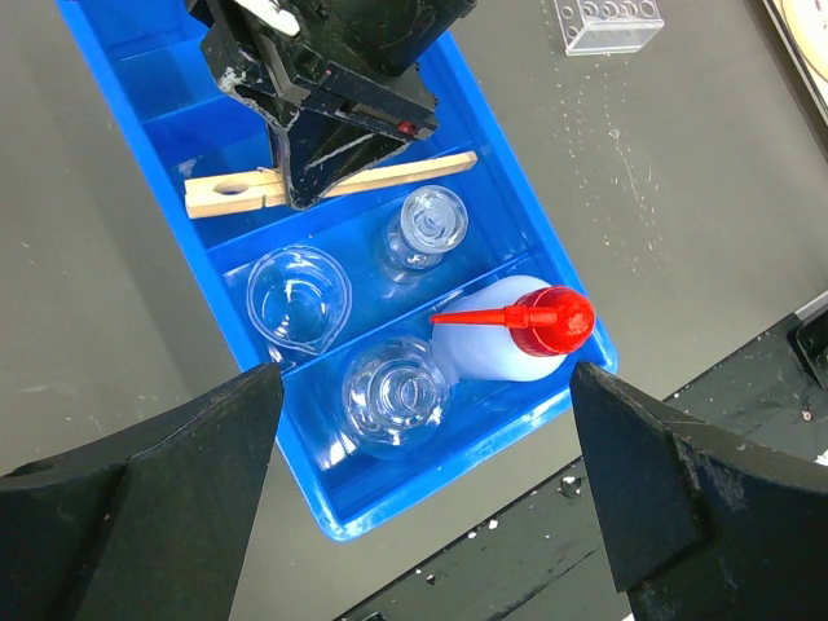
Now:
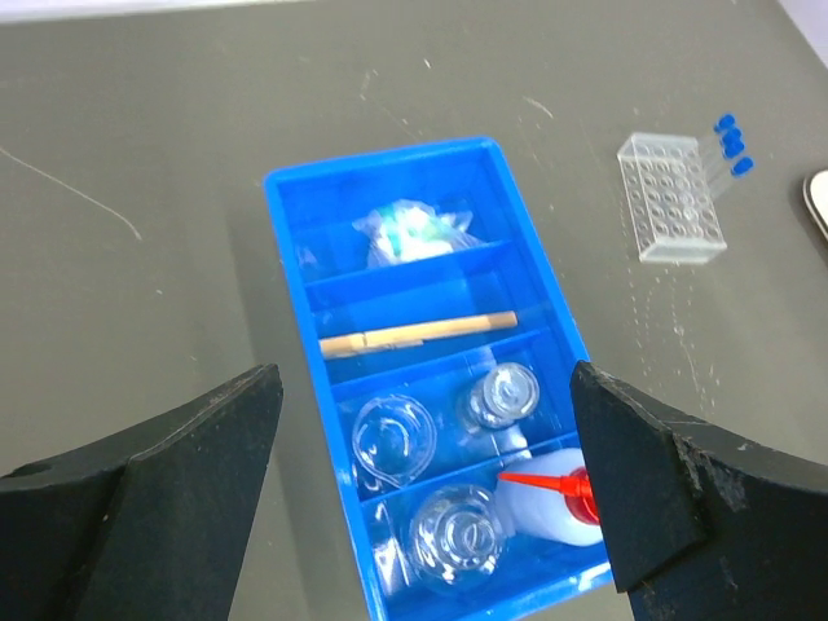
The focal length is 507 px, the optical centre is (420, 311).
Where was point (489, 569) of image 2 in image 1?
[436, 422]
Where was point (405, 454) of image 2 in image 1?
[322, 317]
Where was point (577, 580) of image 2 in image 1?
[531, 416]
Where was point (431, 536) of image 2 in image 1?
[364, 401]
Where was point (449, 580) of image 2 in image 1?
[393, 442]
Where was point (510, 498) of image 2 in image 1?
[448, 343]
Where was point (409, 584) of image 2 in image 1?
[347, 453]
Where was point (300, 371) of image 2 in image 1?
[174, 240]
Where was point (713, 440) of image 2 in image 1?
on the gripper
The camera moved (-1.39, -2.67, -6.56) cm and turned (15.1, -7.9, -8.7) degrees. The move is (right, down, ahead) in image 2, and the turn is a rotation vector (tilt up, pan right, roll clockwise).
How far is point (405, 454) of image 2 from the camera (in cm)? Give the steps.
In image 1: (322, 317)
Lens distortion: small
Corrected for the turn = (322, 317) rotated by (-15.1, 7.9, 8.7) degrees = (381, 442)
Disparity in x = 381 − 405 = -24 px
Pixels from centre = 381 − 420 = -39 px
Depth = (focal length × move right − pixels from centre × move ahead) / disparity = (507 × (-1.39) − (-39) × (-6.56)) / (-24) = (-704.73 − 255.84) / (-24) = -960.57 / (-24) = 40.0 cm
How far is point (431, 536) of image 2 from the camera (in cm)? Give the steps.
In image 1: (364, 401)
Lens distortion: small
Corrected for the turn = (364, 401) rotated by (-15.1, 7.9, 8.7) degrees = (408, 542)
Disparity in x = 408 − 431 = -23 px
Pixels from centre = 408 − 420 = -12 px
Depth = (focal length × move right − pixels from centre × move ahead) / disparity = (507 × (-1.39) − (-12) × (-6.56)) / (-23) = (-704.73 − 78.72) / (-23) = -783.45 / (-23) = 34.1 cm
